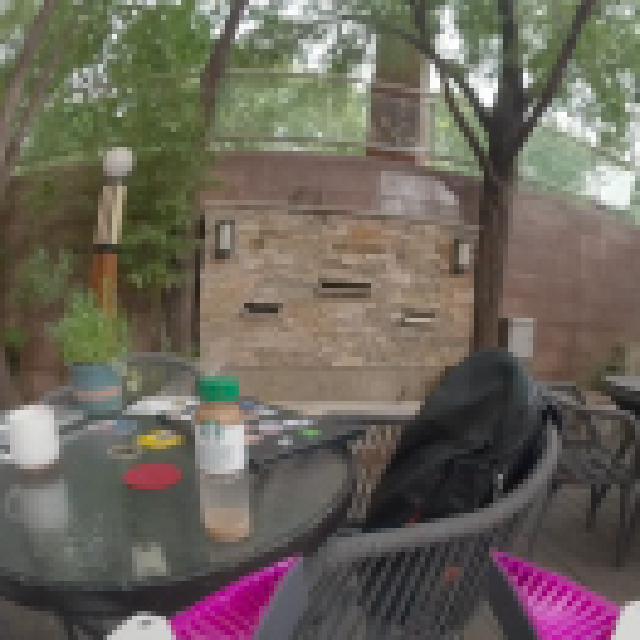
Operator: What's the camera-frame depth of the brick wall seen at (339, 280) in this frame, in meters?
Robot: Approx. 3.796 meters
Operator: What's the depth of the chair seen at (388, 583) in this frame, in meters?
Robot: Approx. 0.478 meters
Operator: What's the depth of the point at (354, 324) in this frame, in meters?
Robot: Approx. 3.833 meters
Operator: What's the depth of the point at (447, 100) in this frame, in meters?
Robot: Approx. 3.545 meters
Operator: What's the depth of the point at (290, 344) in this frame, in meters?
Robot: Approx. 3.746 meters
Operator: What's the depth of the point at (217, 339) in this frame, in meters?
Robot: Approx. 3.653 meters
